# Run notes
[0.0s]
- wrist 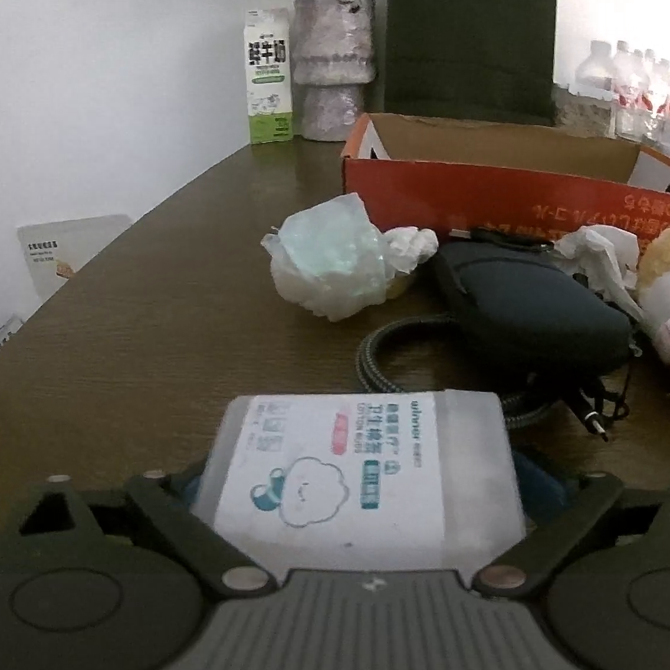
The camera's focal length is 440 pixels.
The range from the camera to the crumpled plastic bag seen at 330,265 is 7.8 inches.
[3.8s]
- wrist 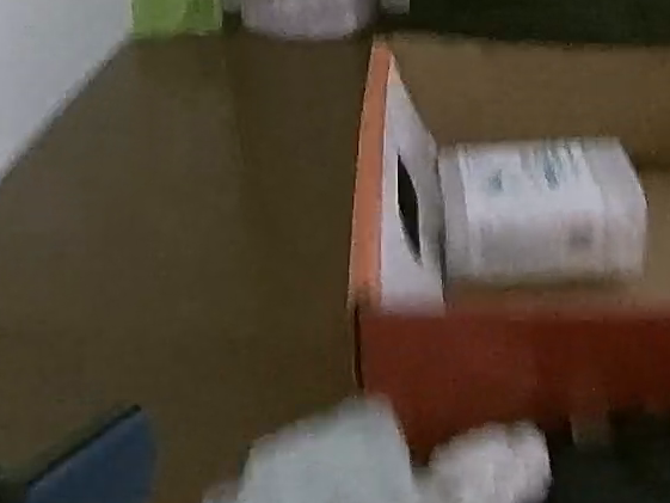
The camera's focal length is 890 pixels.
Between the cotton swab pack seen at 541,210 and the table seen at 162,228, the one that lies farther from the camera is the table.
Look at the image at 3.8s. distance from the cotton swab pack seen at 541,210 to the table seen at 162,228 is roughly 7.4 inches
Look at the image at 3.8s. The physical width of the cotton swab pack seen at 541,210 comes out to 3.3 inches.
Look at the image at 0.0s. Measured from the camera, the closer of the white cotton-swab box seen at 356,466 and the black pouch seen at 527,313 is the white cotton-swab box.
